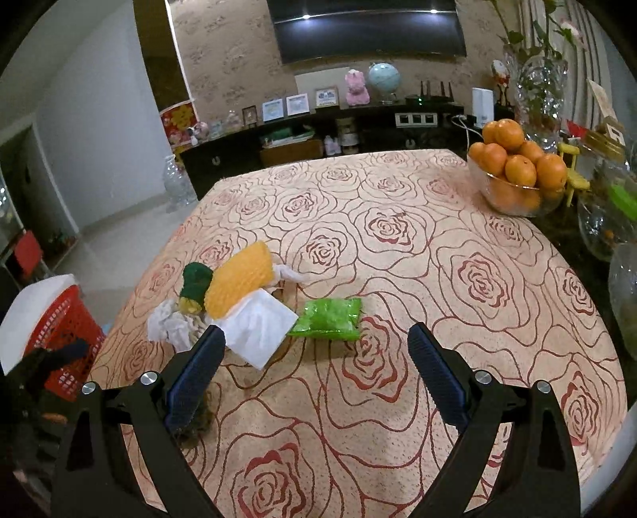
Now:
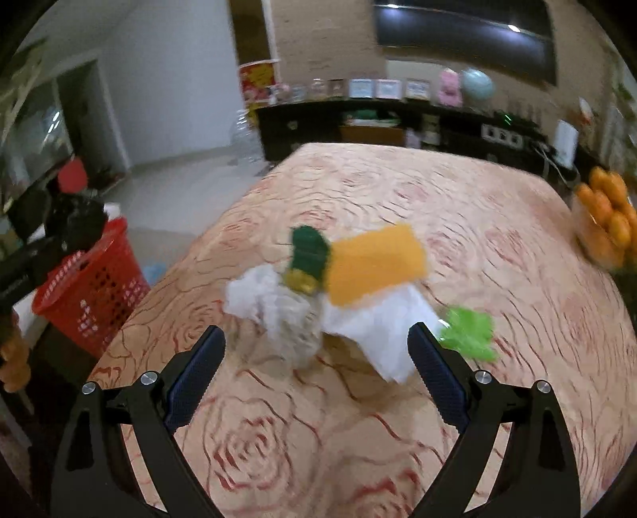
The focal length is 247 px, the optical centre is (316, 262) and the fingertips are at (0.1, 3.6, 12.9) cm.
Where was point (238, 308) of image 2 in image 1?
[153, 335]
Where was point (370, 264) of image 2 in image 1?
[231, 282]
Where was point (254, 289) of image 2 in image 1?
[159, 319]
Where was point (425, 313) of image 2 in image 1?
[281, 310]
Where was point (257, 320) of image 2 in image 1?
[167, 340]
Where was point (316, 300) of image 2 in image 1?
[202, 317]
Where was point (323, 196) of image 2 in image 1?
[224, 230]
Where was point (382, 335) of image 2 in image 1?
[241, 334]
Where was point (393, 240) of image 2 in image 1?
[249, 257]
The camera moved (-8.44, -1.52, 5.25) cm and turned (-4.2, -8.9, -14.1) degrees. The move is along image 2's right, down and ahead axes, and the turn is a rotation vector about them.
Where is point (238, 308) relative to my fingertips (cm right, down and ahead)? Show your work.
Match in image 1: (153, 335)
Lens distortion: too large to triangulate
Estimated depth ≈ 17.9 cm
Right of the camera ≈ -5.9 cm
Down from the camera ≈ 3.6 cm
From the fingertips = (right, down, depth) - fingertips = (-5.9, 3.6, 17.9) - (0.1, 3.6, 12.9) = (-6.0, 0.0, 5.0) cm
Between the fingers? no
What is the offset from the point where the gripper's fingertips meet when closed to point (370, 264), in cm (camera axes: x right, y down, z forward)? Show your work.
Match in image 1: (231, 282)
Lens distortion: small
Without the rotation = (231, 282) rotated by (4.2, 8.9, 14.1) degrees = (272, 248)
Parallax in x = 272 - 370 = -98 px
Pixels from centre = 272 - 316 = -44 px
Depth = (focal length · move right - pixels from centre · move ahead) / parallax = (247 · (-8.44) - (-44) · 5.25) / (-98) = (-2084.68 - (-231)) / (-98) = -1853.68 / (-98) = 18.9 cm
Right of the camera = (x - centre x) · depth / focal length = (370 - 316) · 18.9 / 247 = 4.1 cm
Down from the camera = (y - centre y) · depth / focal length = (264 - 262) · 18.9 / 247 = 0.2 cm
From the fingertips = (right, down, depth) - fingertips = (4.1, 0.2, 18.9) - (0.1, 3.6, 12.9) = (4.0, -3.4, 6.0) cm
Between the fingers? no
